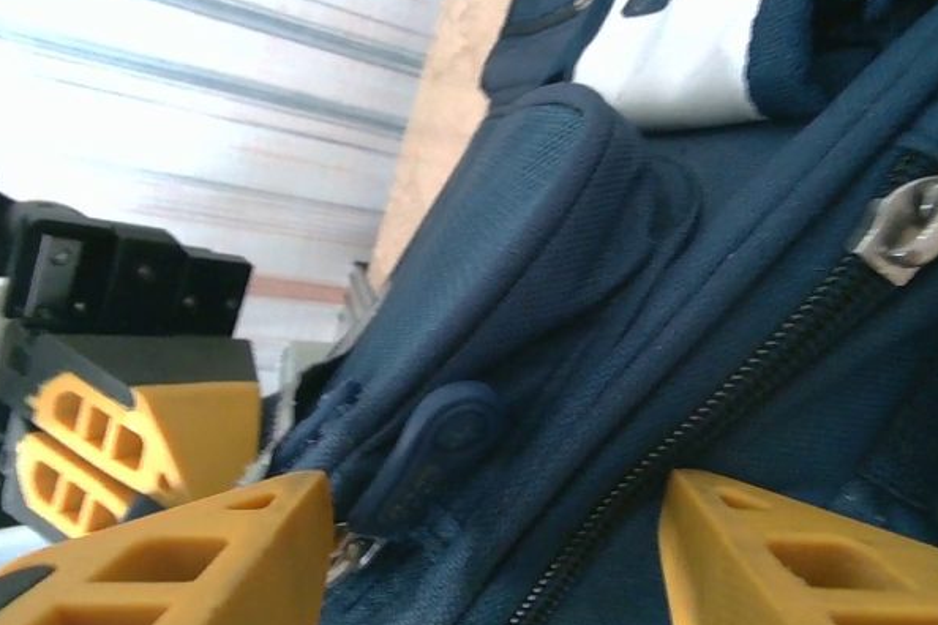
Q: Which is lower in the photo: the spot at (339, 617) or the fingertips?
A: In the photo, the spot at (339, 617) appears lower than the fingertips.
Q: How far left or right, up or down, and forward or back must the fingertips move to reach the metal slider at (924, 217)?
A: 53 millimetres to the right, 46 millimetres up and 5 millimetres forward from the fingertips.
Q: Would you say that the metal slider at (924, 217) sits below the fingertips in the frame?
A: No.
